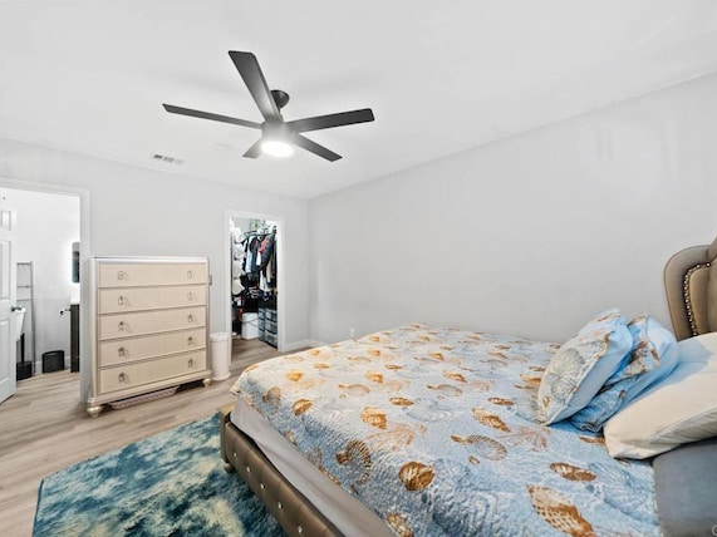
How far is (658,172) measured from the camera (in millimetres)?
1894

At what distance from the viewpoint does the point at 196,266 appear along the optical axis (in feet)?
10.1

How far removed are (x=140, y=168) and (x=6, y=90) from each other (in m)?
1.26

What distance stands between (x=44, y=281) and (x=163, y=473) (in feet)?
11.8

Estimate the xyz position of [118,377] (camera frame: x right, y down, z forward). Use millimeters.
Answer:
(-2142, 970, 2613)

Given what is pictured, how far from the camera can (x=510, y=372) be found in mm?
1561

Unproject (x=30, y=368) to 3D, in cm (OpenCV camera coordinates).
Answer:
(-379, 115, 338)

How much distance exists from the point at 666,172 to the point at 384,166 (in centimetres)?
222

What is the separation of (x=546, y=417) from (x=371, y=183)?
3108mm

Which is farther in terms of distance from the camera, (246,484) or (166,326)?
(166,326)

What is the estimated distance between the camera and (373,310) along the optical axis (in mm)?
3658

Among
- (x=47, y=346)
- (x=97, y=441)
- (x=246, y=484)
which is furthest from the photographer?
(x=47, y=346)

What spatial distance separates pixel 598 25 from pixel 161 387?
411 centimetres

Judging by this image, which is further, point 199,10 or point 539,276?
point 539,276

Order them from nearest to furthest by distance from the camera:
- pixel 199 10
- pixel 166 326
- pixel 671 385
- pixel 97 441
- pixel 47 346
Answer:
pixel 671 385 → pixel 199 10 → pixel 97 441 → pixel 166 326 → pixel 47 346

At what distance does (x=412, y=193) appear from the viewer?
127 inches

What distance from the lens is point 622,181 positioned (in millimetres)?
2011

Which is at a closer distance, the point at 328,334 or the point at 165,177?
the point at 165,177

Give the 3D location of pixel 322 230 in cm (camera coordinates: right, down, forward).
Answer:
(-54, -57, 435)

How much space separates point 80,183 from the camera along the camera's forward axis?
2.74m

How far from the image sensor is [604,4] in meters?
1.30

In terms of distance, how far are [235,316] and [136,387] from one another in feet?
8.18

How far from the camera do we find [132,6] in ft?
4.19
